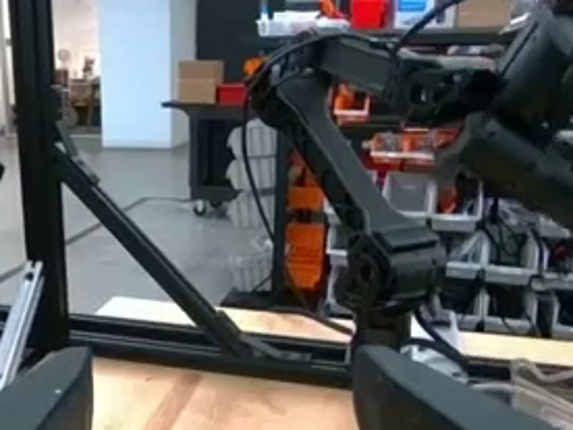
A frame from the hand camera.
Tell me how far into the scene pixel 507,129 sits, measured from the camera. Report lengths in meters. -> 0.541 meters
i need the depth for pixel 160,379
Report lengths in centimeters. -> 70.7 centimeters
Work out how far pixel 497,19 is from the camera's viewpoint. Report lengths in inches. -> 98.4 inches
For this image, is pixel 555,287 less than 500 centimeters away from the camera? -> yep
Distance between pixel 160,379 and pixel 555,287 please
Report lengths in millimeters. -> 2043 millimeters
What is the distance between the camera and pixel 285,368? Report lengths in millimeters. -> 715 millimeters
